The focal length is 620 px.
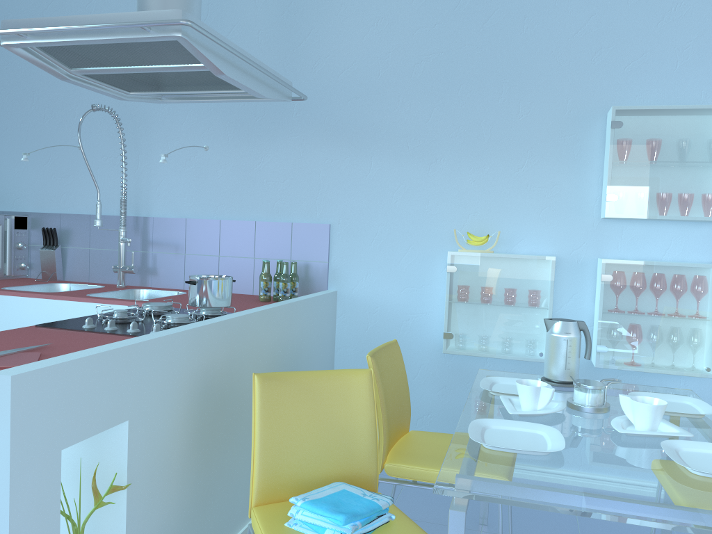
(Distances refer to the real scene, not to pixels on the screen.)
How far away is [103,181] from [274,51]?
118 centimetres

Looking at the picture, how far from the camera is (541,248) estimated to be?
2.74 meters

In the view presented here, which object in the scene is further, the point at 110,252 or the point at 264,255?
the point at 110,252

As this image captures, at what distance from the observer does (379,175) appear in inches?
115

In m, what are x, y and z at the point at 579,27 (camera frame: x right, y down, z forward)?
(0.96, -1.03, 2.66)

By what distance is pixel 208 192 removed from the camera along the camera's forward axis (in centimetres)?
317

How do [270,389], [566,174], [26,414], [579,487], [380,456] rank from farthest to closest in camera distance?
[566,174], [380,456], [270,389], [579,487], [26,414]

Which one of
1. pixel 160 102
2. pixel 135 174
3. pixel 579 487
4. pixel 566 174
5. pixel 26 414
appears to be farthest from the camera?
pixel 135 174

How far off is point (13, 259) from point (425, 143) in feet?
7.56

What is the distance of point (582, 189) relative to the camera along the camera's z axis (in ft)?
8.81

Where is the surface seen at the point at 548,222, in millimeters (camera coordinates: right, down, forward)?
(854, -198, 2728)

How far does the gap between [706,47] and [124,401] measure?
2569 mm

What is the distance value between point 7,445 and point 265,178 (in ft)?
6.95

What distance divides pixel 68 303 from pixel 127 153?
96cm

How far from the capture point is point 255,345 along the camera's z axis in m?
2.12

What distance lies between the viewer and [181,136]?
320cm

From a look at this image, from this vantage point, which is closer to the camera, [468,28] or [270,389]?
[270,389]

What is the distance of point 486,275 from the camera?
2654mm

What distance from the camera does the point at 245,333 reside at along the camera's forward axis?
203 centimetres

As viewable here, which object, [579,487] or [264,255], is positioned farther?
[264,255]

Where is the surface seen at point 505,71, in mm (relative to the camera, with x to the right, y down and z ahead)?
(668, -870, 2750)

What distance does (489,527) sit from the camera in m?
2.32

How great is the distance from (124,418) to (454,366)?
1750mm
